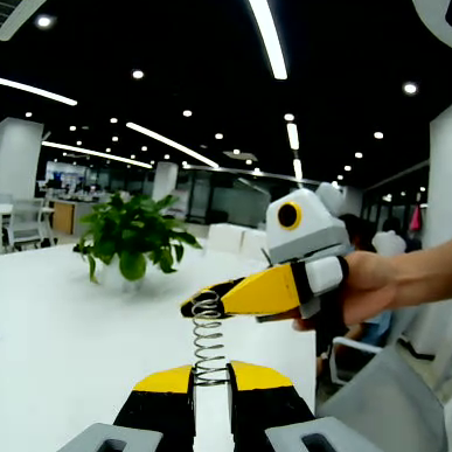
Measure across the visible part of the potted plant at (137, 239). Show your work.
True size ≈ 23.7 cm
Endpoints: (136, 197), (139, 280)
Apparent size = √((139 − 136)² + (280 − 197)²) = 83 px
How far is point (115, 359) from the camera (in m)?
0.41
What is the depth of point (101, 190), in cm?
579.2
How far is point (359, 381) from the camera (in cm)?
28.7
